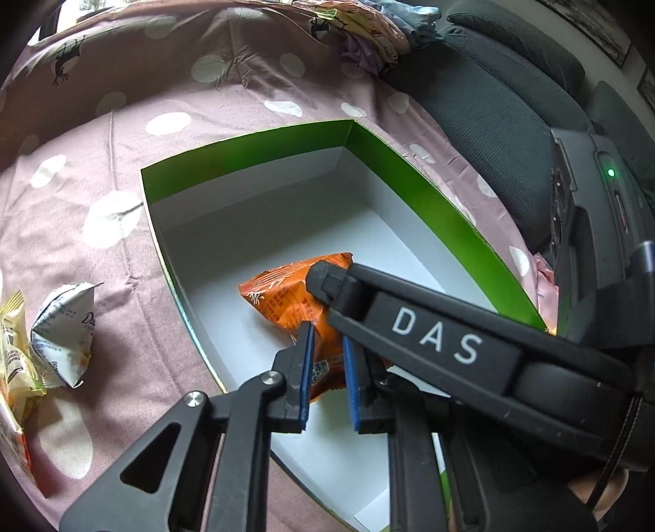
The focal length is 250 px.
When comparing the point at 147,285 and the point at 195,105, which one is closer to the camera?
the point at 147,285

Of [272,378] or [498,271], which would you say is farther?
[498,271]

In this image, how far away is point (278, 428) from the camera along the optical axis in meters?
0.063

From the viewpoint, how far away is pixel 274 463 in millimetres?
115

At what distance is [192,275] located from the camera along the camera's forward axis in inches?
6.51

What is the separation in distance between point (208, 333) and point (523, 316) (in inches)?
9.36

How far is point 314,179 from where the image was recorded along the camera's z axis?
259 mm

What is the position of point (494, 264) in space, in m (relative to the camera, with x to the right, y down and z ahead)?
(0.134, -0.002, 0.171)

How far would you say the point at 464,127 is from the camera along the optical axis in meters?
0.499

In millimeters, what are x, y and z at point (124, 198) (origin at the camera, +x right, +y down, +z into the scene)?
(-198, -67, 176)

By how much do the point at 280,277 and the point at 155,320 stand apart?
0.316ft

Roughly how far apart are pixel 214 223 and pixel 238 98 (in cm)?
29.1

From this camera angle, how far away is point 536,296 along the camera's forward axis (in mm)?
379

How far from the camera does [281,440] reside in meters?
0.125

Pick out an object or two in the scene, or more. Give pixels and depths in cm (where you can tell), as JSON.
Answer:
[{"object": "orange snack bag", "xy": [286, 298], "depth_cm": 12.9}, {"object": "white snack pouch", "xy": [66, 327]}, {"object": "yellow snack bag", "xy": [12, 360]}, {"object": "green-walled box", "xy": [430, 201], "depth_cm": 20.3}]

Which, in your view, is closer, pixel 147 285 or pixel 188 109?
pixel 147 285

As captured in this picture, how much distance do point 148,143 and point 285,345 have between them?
11.37 inches

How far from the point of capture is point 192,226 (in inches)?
7.32
